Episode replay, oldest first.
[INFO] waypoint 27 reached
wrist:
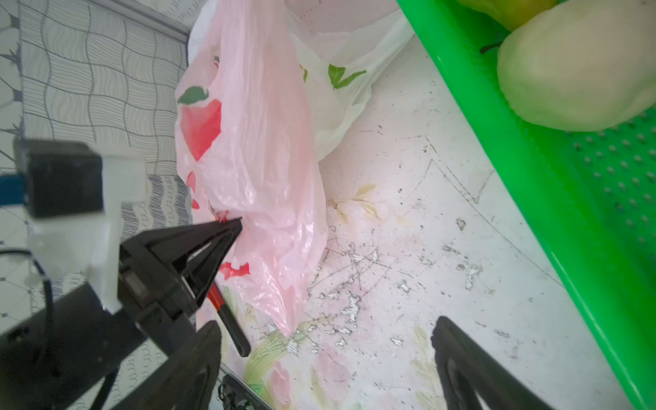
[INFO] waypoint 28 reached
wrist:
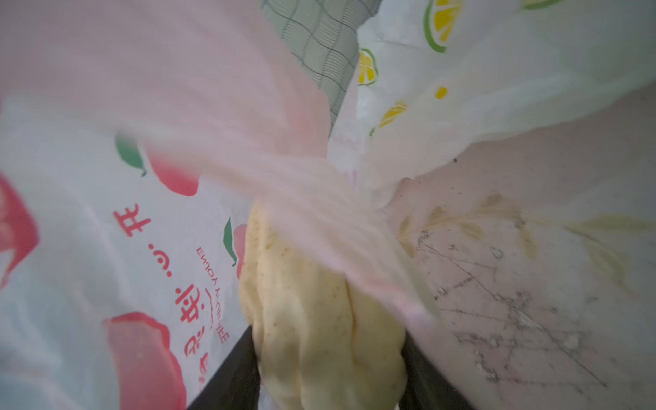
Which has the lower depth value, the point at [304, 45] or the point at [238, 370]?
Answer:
The point at [238, 370].
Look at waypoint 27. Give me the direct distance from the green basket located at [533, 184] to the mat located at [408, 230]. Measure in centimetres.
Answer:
14.2 centimetres.
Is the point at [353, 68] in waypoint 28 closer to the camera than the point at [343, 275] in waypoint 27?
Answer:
No.
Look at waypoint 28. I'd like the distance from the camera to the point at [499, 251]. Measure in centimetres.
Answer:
19.8 centimetres.
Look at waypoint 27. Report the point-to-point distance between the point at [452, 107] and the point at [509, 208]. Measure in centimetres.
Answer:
10.1 centimetres.
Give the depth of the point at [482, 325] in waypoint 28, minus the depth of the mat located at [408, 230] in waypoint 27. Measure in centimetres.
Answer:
-5.8 centimetres.
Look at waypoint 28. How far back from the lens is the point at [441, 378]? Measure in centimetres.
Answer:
6.4 centimetres.
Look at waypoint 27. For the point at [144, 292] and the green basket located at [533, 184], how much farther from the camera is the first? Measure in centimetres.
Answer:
2.9 centimetres.
